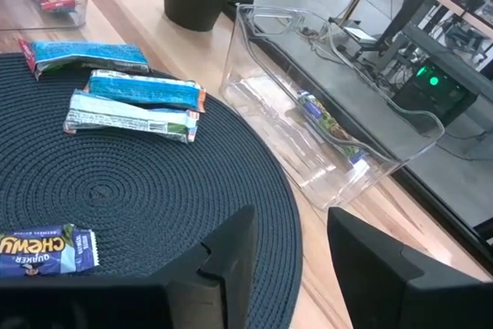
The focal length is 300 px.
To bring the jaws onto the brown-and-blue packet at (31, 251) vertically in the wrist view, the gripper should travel 5.9 cm down.
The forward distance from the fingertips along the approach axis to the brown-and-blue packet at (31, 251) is 5.7 cm.
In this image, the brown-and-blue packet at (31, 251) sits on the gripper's left.
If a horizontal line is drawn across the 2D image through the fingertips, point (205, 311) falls below it.
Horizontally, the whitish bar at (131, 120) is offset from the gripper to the left.
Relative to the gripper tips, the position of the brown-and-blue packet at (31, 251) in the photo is lower.
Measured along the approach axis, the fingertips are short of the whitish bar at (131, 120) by 18.5 cm.
